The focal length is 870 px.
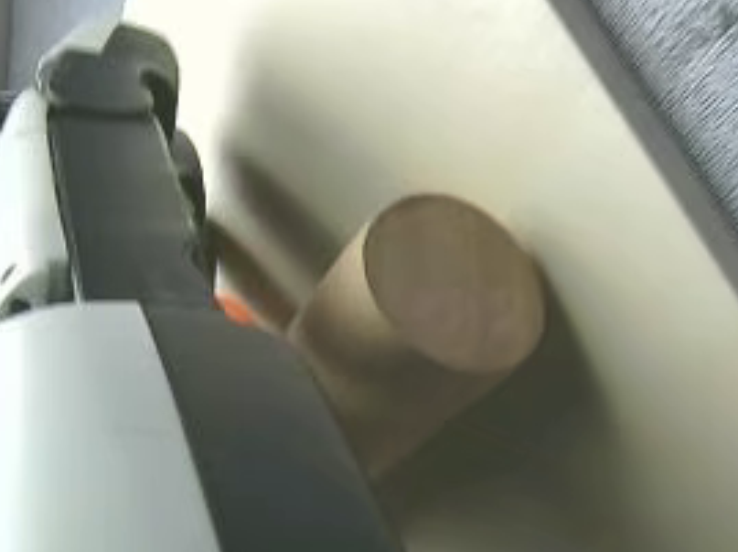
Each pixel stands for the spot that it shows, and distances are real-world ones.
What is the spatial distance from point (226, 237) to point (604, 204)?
0.104m

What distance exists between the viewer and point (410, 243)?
0.361 feet

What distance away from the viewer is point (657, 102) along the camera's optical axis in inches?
4.30

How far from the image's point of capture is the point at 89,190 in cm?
10.7

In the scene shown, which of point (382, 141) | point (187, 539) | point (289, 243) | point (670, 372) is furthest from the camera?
point (289, 243)

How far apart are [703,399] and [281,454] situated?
2.28 inches

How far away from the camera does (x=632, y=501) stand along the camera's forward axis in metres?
0.114

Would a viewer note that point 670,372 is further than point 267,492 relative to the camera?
Yes

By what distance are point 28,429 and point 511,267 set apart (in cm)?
6.7

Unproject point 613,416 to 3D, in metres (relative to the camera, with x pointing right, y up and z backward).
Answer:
(0.032, -0.018, -0.115)

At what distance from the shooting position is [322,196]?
16.1cm

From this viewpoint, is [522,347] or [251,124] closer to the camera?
[522,347]

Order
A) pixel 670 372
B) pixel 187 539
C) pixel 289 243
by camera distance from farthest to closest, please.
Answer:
pixel 289 243 > pixel 670 372 > pixel 187 539

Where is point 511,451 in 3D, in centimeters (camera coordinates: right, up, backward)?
(2.2, -2.7, -13.2)

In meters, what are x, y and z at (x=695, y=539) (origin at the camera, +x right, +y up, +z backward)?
(0.041, -0.033, -0.107)

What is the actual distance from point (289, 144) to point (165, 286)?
0.248 feet

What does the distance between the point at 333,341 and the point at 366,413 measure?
0.036 feet

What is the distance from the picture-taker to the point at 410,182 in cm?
14.0

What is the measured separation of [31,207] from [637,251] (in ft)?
0.239

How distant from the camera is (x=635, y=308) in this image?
0.110 meters

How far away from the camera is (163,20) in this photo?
199 mm

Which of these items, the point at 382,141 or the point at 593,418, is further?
the point at 382,141

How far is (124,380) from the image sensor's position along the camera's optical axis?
7.1cm
